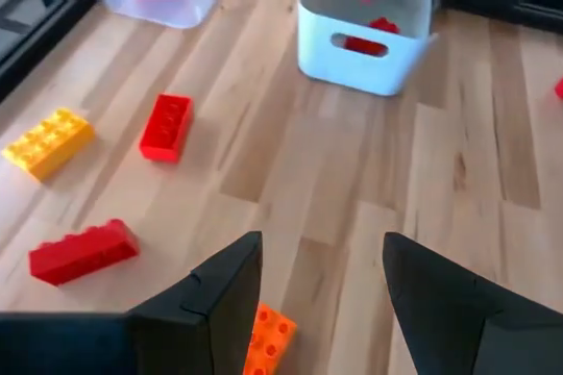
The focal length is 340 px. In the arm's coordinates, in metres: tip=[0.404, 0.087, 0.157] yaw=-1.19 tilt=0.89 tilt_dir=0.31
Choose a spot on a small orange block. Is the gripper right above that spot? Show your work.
Small orange block: pixel (269, 339)
Going straight down, the gripper lands at: (297, 327)
Gap right in the image ≈ -0.020 m
Gap up in the image ≈ -0.008 m
Image right, in the arm's axes = (cos(yaw), sin(yaw)) = (cos(-1.19), sin(-1.19)) = (0.372, -0.928)
Image up, in the arm's axes = (-sin(yaw), cos(yaw)) = (0.928, 0.372)
Move = gap right · image right + gap up · image up = -0.020 · (0.372, -0.928) + (-0.008) · (0.928, 0.372) = (-0.015, 0.016) m
New position = tip + move = (0.404, 0.087) + (-0.015, 0.016) = (0.389, 0.103) m
Length of the move = √((-0.015)² + 0.016²) = 0.022 m
Lined up (within 0.02 m)? 0.022 ≥ 0.02, so no
